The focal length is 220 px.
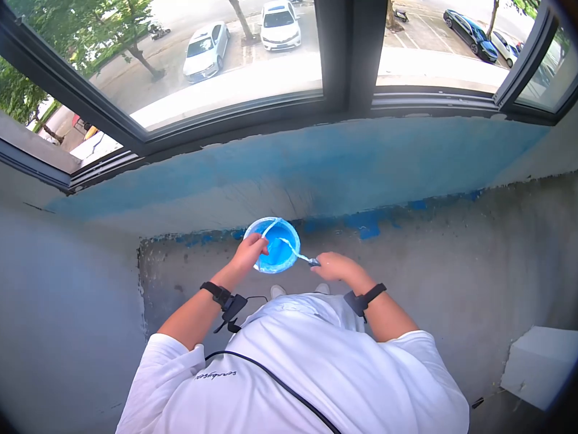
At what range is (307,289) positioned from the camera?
1.438 metres

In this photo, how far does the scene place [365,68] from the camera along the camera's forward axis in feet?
1.167

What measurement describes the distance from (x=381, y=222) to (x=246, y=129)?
123.0 cm

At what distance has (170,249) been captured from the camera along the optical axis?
162.7cm

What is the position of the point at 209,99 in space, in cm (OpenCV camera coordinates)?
(-28.7, -42.8, 69.8)

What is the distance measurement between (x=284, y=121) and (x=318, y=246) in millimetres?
1079

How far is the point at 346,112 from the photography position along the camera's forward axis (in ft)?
1.660

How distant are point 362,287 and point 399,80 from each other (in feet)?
2.001

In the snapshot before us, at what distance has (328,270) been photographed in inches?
20.88

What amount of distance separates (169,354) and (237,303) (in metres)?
0.208

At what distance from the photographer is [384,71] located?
1.945 ft

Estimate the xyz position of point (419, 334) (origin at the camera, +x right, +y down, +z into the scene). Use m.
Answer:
(0.265, 0.236, 0.345)

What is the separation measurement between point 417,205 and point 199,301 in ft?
5.097

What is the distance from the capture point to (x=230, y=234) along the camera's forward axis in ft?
5.242

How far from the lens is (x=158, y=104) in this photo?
71.2cm

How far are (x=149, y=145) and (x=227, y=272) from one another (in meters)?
0.436

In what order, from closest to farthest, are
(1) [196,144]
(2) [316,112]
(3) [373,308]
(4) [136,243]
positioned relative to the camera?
(3) [373,308]
(2) [316,112]
(1) [196,144]
(4) [136,243]

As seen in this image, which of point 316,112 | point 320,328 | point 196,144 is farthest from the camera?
point 196,144

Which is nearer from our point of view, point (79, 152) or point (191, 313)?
point (191, 313)

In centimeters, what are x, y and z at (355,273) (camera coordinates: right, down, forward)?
(15.3, 13.1, 48.7)

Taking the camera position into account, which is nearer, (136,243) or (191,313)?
(191,313)

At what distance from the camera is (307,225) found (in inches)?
61.03

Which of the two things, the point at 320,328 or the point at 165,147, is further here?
the point at 165,147
